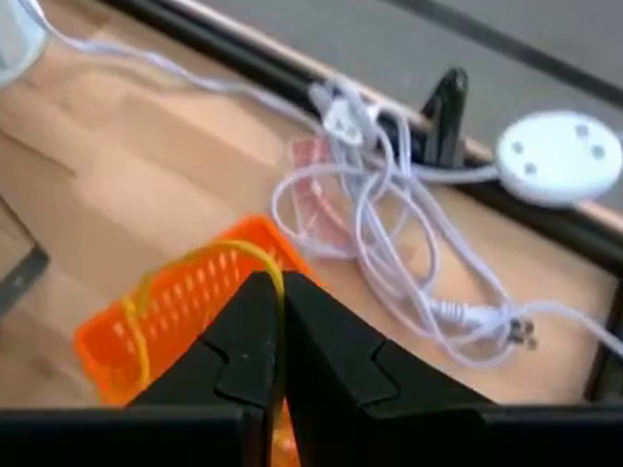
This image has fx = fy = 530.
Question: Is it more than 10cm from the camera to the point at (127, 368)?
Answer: yes

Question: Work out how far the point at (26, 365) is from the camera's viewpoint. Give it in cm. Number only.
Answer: 27.6

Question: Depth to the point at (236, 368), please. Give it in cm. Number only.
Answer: 6.6

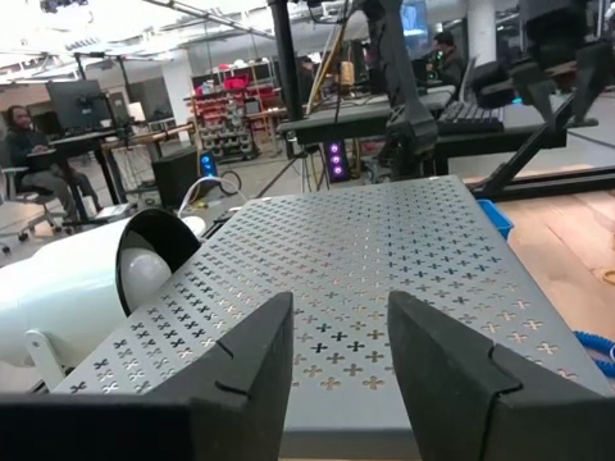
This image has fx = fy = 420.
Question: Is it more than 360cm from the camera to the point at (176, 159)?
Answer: yes

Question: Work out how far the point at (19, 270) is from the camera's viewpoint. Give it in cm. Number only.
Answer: 31.3

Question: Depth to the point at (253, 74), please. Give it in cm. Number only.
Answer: 476.0

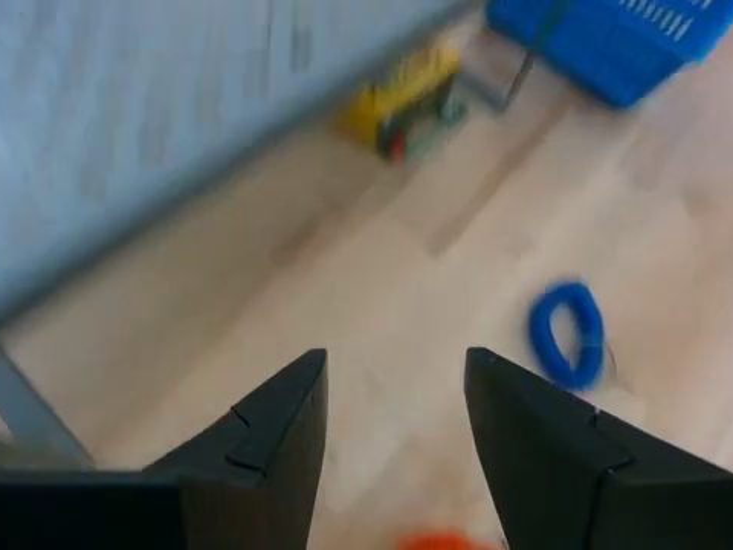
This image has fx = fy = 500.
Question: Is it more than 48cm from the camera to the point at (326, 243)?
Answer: no

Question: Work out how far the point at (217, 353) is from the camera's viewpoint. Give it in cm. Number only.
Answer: 23.2

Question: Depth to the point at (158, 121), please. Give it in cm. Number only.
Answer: 11.7

